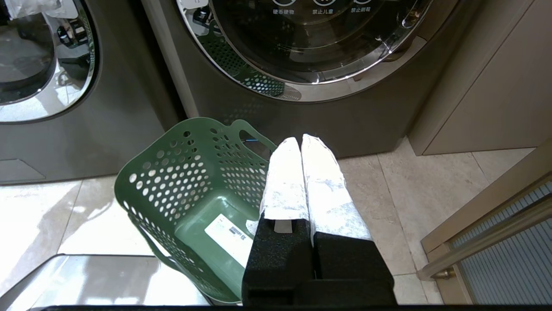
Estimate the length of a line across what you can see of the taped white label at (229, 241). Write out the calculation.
Real span ≈ 6.8 cm
Endpoints: (223, 249), (240, 230)
Span in pixels = √((240 - 223)² + (249 - 230)²) = 25 px
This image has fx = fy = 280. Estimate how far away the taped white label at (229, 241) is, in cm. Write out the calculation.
Depth = focal length × real span / span in pixels = 280 × 6.8 / 25 = 76.2 cm
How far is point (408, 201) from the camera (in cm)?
83.6
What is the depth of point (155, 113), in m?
0.707
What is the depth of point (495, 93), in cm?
69.3
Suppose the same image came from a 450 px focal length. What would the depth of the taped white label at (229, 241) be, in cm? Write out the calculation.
Depth = focal length × real span / span in pixels = 450 × 6.8 / 25 = 122.4 cm
